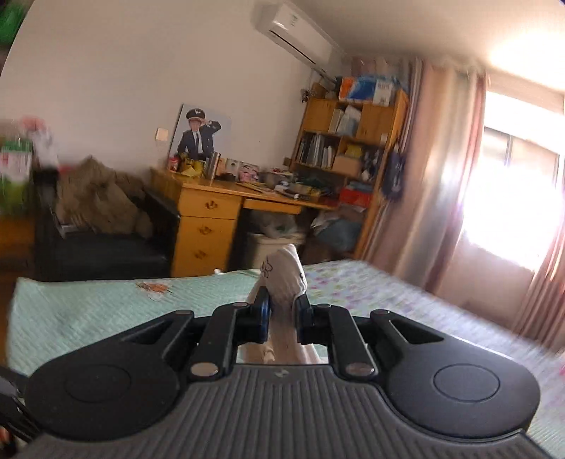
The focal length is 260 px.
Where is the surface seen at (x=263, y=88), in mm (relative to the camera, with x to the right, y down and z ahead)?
(-185, -1293, 2128)

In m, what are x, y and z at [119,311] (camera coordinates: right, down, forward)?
(-0.421, 0.202, 0.560)

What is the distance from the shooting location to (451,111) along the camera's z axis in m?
1.893

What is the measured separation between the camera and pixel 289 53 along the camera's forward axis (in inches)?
85.74

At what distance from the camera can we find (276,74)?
216.7 centimetres

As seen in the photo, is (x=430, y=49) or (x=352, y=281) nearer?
(x=352, y=281)

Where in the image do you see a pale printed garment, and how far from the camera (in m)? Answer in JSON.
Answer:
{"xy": [285, 279], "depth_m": 0.122}

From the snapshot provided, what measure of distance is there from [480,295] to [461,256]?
1.300 feet

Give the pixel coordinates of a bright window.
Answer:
(512, 191)

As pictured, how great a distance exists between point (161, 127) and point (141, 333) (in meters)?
1.930

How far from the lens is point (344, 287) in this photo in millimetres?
1173

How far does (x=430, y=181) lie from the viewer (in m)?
2.023

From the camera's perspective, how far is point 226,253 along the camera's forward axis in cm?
170.1

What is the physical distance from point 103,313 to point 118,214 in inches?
34.85

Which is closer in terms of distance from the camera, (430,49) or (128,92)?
(128,92)

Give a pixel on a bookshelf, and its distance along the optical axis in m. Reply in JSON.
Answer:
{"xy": [350, 141], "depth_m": 2.367}

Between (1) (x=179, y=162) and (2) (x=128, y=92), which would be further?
(1) (x=179, y=162)

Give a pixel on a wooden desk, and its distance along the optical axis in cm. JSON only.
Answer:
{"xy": [212, 215], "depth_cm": 153.4}

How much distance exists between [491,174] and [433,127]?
2.304ft

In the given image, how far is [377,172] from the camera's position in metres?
2.163

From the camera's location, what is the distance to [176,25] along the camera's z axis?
4.503 feet
